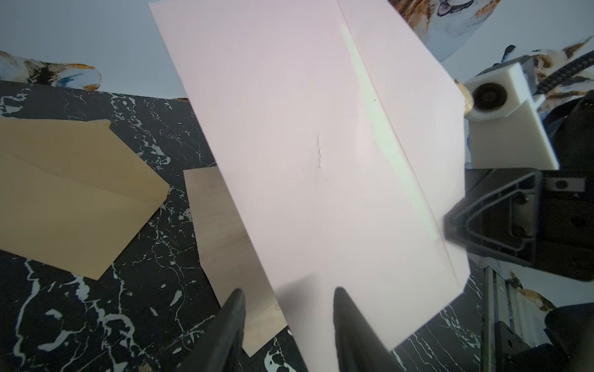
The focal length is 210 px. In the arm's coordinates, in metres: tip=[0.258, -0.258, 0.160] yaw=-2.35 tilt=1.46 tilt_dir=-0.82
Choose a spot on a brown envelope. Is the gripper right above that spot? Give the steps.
Brown envelope: at (81, 192)
Going straight down, the gripper lands at: (289, 301)
Gap right in the picture: about -0.199 m
Gap up in the picture: about 0.139 m
Picture right, in the arm's axes = (cos(yaw), sin(yaw)) = (cos(-2.35), sin(-2.35)) = (-0.703, -0.711)
Picture up, in the arm's axes = (-sin(yaw), cos(yaw)) = (0.711, -0.703)
Move = gap right * picture right + gap up * picture up = -0.199 * (-0.703, -0.711) + 0.139 * (0.711, -0.703) = (0.239, 0.044) m
New position = tip + move = (0.258, -0.258) + (0.239, 0.044) = (0.497, -0.214) m
Distance to move = sqrt(0.239^2 + 0.044^2) = 0.243 m
Lined up (within 0.02 m)? 0.243 >= 0.02, so no
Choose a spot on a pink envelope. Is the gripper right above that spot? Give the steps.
Pink envelope: at (329, 106)
Going straight down, the gripper lands at: (289, 301)
Gap right in the picture: about -0.005 m (as if seen from straight overhead; perspective puts the point's pixel right of the landing spot)
Gap up in the picture: about 0.072 m
Picture right, in the arm's axes = (cos(yaw), sin(yaw)) = (cos(-2.35), sin(-2.35)) = (-0.703, -0.711)
Picture up, in the arm's axes = (-sin(yaw), cos(yaw)) = (0.711, -0.703)
Move = gap right * picture right + gap up * picture up = -0.005 * (-0.703, -0.711) + 0.072 * (0.711, -0.703) = (0.055, -0.047) m
New position = tip + move = (0.258, -0.258) + (0.055, -0.047) = (0.313, -0.305) m
Distance to move = sqrt(0.055^2 + (-0.047)^2) = 0.072 m
Lined up (within 0.02 m)? 0.072 >= 0.02, so no
